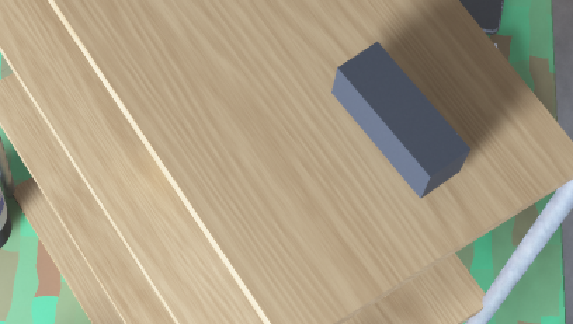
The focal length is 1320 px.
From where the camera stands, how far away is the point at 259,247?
635 mm

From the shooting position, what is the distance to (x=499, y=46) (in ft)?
4.912

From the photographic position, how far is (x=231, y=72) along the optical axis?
673mm

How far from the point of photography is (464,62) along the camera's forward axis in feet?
2.248

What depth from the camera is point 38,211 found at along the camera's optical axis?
4.473 feet

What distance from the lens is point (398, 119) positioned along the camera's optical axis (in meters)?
0.638

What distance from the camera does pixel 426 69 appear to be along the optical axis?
0.682 m

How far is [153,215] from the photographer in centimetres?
88.2

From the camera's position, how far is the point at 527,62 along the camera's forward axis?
1.492 m

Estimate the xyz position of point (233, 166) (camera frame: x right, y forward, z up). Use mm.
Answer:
(-26, 652, -2)
